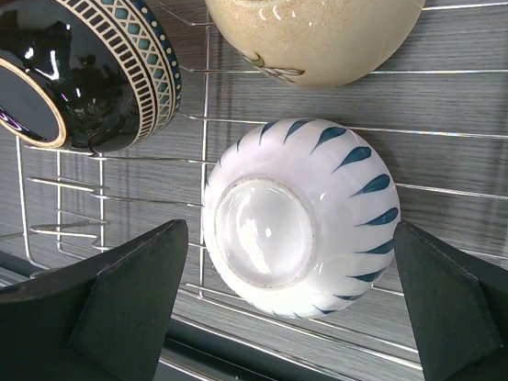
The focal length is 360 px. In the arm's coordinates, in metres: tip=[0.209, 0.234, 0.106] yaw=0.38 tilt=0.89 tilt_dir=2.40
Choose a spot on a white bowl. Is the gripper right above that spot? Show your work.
White bowl: pixel (300, 212)
Where the gripper would land: (301, 225)
Error right in the picture ~ -0.001 m
Error up in the picture ~ 0.006 m
Picture right, in the arm's axes = (cos(yaw), sin(yaw)) = (cos(0.38), sin(0.38)) = (0.929, 0.371)
Picture up, in the arm's axes = (-sin(yaw), cos(yaw)) = (-0.371, 0.929)
Move = error right * picture right + error up * picture up = -0.001 * (0.929, 0.371) + 0.006 * (-0.371, 0.929) = (-0.003, 0.005) m
New position = tip + move = (0.209, 0.234) + (-0.003, 0.005) = (0.206, 0.239) m
Length of the move = sqrt((-0.003)**2 + 0.005**2) = 0.006 m
Lined up (within 0.02 m)? 0.006 < 0.02, so yes
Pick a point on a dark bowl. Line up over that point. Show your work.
Dark bowl: pixel (90, 81)
Where the gripper would land: (301, 225)
Error right in the picture ~ -0.099 m
Error up in the picture ~ 0.065 m
Picture right, in the arm's axes = (cos(yaw), sin(yaw)) = (cos(0.38), sin(0.38)) = (0.929, 0.371)
Picture up, in the arm's axes = (-sin(yaw), cos(yaw)) = (-0.371, 0.929)
Move = error right * picture right + error up * picture up = -0.099 * (0.929, 0.371) + 0.065 * (-0.371, 0.929) = (-0.116, 0.024) m
New position = tip + move = (0.209, 0.234) + (-0.116, 0.024) = (0.093, 0.258) m
Length of the move = sqrt((-0.116)**2 + 0.024**2) = 0.118 m
Lined up before moving (within 0.02 m)? 0.118 >= 0.02, so no
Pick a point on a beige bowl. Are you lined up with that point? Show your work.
Beige bowl: pixel (317, 27)
Where the gripper would land: (301, 225)
Error right in the picture ~ 0.004 m
Error up in the picture ~ 0.086 m
Picture right, in the arm's axes = (cos(yaw), sin(yaw)) = (cos(0.38), sin(0.38)) = (0.929, 0.371)
Picture up, in the arm's axes = (-sin(yaw), cos(yaw)) = (-0.371, 0.929)
Move = error right * picture right + error up * picture up = 0.004 * (0.929, 0.371) + 0.086 * (-0.371, 0.929) = (-0.028, 0.081) m
New position = tip + move = (0.209, 0.234) + (-0.028, 0.081) = (0.181, 0.315) m
Length of the move = sqrt((-0.028)**2 + 0.081**2) = 0.086 m
Lined up (within 0.02 m)? 0.086 >= 0.02, so no
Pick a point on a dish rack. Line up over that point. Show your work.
Dish rack: pixel (80, 233)
Where the gripper would land: (301, 225)
Error right in the picture ~ -0.276 m
Error up in the picture ~ -0.050 m
Picture right, in the arm's axes = (cos(yaw), sin(yaw)) = (cos(0.38), sin(0.38)) = (0.929, 0.371)
Picture up, in the arm's axes = (-sin(yaw), cos(yaw)) = (-0.371, 0.929)
Move = error right * picture right + error up * picture up = -0.276 * (0.929, 0.371) + (-0.050) * (-0.371, 0.929) = (-0.238, -0.149) m
New position = tip + move = (0.209, 0.234) + (-0.238, -0.149) = (-0.029, 0.085) m
Length of the move = sqrt((-0.238)**2 + (-0.149)**2) = 0.281 m
Lined up before moving (within 0.02 m)? 0.281 >= 0.02, so no
